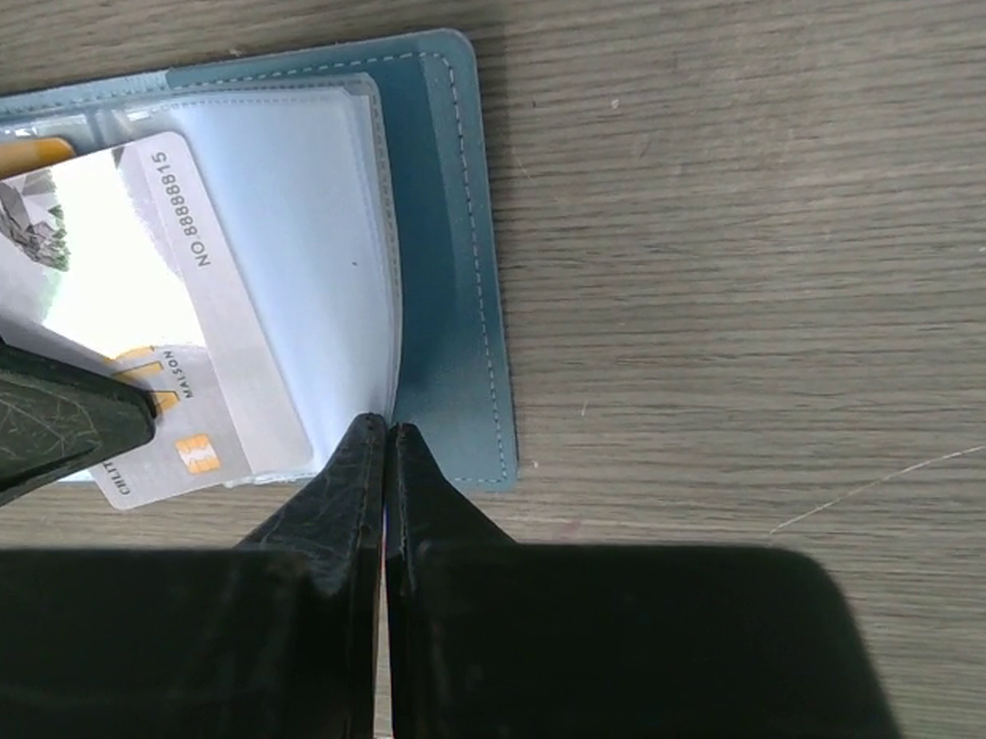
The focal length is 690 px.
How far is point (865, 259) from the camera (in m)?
0.127
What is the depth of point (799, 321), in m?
0.135
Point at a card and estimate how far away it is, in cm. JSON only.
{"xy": [85, 242], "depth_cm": 14.4}
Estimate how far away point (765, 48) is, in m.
0.112
